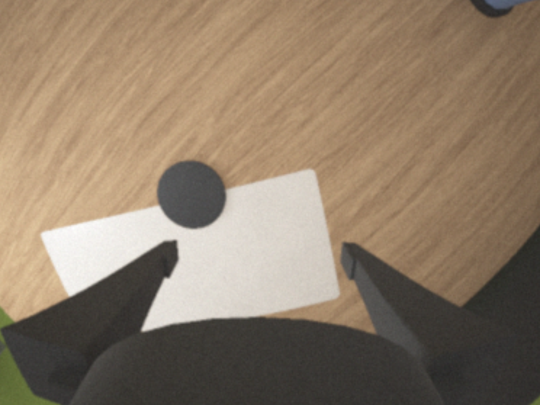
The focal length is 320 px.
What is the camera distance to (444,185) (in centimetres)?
40.6

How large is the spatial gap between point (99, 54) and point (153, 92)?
9.6 cm

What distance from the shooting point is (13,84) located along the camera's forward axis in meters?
0.350

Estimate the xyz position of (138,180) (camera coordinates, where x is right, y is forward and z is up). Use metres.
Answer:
(-0.173, 0.398, 0.026)

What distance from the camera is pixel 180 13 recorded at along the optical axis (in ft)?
1.093

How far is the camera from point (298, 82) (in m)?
0.363

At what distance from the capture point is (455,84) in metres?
0.363

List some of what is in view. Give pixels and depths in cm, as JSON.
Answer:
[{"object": "coaster", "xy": [192, 195], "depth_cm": 40.0}]

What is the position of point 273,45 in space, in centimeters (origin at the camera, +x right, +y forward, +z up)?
(0.5, 34.9, 18.5)

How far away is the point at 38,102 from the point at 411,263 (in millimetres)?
596

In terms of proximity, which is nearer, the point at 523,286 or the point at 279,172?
the point at 279,172

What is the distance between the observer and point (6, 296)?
0.468 metres

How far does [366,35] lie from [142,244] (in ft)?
1.338

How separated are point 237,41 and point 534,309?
0.619 metres

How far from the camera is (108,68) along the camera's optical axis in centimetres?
35.1

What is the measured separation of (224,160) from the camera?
39.1 centimetres
